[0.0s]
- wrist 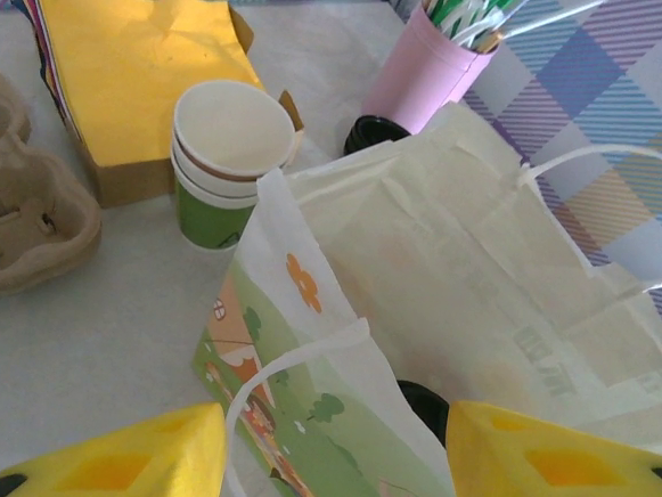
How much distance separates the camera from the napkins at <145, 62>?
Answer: ~455 mm.
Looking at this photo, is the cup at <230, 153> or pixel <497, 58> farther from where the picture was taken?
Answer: Pixel <497, 58>.
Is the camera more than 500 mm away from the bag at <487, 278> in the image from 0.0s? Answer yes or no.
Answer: No.
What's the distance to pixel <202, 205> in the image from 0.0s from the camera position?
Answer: ~346 mm.
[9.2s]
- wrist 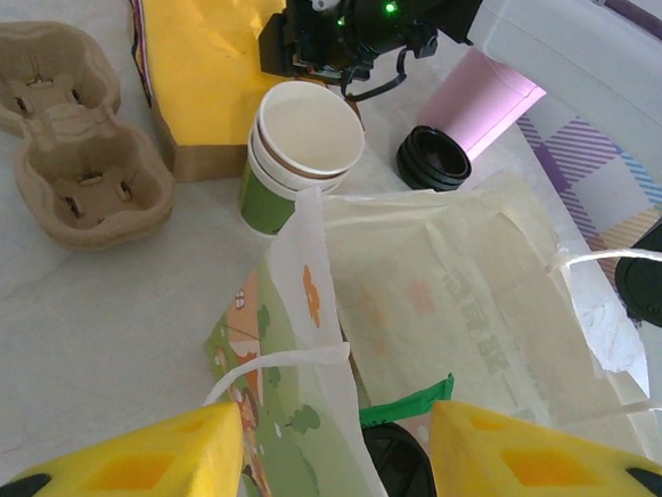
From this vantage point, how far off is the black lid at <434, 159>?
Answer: ~564 mm.
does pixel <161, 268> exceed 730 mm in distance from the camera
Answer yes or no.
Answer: No.
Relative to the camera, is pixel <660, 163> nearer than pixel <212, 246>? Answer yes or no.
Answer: Yes.
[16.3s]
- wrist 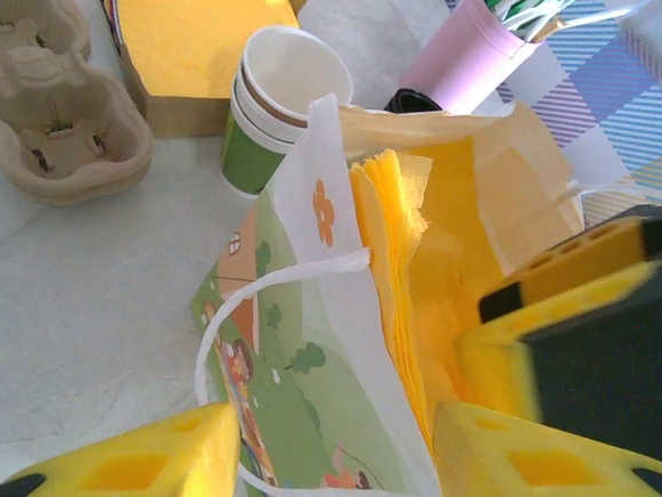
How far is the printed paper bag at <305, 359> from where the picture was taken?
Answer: ~187 mm.
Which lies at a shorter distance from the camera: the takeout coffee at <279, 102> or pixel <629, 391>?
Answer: Pixel <629, 391>.
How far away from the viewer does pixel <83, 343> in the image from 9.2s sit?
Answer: ~354 mm.
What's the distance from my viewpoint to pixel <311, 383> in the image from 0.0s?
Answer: ~209 mm.
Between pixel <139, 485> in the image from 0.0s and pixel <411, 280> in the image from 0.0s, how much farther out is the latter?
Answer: ~250 mm.
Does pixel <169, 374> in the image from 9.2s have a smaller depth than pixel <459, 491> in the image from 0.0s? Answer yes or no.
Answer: No.
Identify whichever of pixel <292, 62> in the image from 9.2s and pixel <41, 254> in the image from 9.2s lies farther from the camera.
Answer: Pixel <292, 62> in the image from 9.2s.
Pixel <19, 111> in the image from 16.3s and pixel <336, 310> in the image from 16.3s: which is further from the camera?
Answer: Pixel <19, 111> in the image from 16.3s.
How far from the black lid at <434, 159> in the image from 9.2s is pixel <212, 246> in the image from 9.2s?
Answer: ~299 mm.
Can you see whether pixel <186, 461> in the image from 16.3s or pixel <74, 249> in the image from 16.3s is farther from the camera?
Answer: Pixel <74, 249> in the image from 16.3s.
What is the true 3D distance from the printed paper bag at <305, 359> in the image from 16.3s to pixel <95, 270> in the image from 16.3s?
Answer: ~243 mm.
